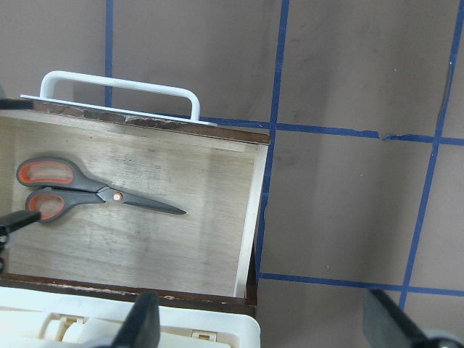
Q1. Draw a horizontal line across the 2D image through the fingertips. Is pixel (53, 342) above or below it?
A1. Below

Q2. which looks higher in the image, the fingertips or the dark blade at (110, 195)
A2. The dark blade at (110, 195)

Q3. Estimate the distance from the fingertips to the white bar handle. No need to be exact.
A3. About 0.31m

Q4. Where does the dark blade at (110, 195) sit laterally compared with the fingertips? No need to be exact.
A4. 0.15m to the left

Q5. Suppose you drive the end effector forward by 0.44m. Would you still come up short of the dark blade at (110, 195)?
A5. No

